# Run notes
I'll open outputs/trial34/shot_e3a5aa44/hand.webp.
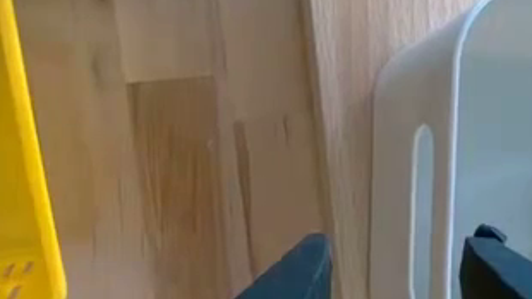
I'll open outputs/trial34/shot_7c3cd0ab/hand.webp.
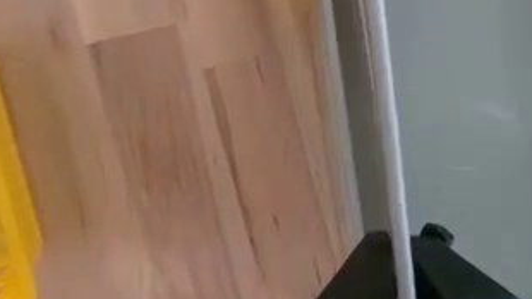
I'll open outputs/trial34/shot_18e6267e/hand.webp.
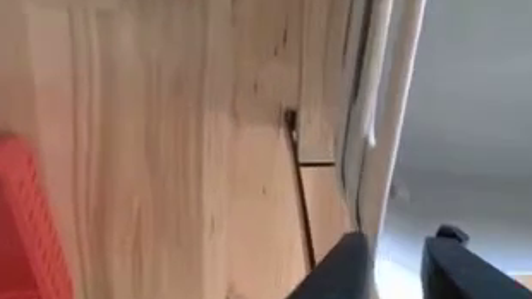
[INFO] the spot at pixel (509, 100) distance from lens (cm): 27.4
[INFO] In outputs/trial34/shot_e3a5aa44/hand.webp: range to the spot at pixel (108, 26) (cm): 25.2
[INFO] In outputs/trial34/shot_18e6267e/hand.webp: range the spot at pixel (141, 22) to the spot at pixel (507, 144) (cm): 19.1
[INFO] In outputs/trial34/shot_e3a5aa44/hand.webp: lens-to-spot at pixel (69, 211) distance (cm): 25.2
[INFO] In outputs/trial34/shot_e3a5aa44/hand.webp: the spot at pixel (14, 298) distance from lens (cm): 20.5
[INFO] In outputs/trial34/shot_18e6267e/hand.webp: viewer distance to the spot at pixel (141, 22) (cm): 26.6
